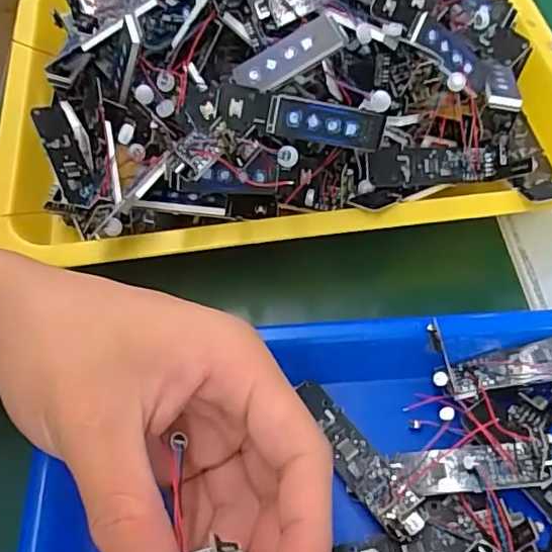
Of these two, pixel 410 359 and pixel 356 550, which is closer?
pixel 356 550

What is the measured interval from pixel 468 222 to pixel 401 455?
0.143m

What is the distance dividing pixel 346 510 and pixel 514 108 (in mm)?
224

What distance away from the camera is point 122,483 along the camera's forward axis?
0.493 ft

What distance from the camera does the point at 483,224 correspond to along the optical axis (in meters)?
0.329

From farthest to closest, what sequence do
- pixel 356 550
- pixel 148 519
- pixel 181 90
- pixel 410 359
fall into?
pixel 181 90
pixel 410 359
pixel 356 550
pixel 148 519

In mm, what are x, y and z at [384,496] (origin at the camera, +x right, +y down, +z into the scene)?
(44, 90, 230)

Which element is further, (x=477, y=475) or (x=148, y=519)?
(x=477, y=475)

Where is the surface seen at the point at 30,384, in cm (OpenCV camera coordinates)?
(-7.2, 3.3, 16.7)

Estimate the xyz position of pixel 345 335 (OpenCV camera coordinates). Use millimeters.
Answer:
(31, 28, 260)

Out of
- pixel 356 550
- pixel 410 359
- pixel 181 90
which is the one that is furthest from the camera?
pixel 181 90

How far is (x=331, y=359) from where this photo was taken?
26.7cm

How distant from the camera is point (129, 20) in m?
0.307

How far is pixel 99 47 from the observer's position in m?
0.340

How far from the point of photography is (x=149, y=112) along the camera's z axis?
1.010 feet

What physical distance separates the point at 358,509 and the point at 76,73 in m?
0.292

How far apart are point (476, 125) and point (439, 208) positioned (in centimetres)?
5.7

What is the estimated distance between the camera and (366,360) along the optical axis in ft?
0.877

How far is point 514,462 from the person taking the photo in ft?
0.761

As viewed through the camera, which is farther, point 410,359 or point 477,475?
point 410,359

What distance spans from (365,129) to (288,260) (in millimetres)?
87

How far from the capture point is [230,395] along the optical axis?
0.169 meters
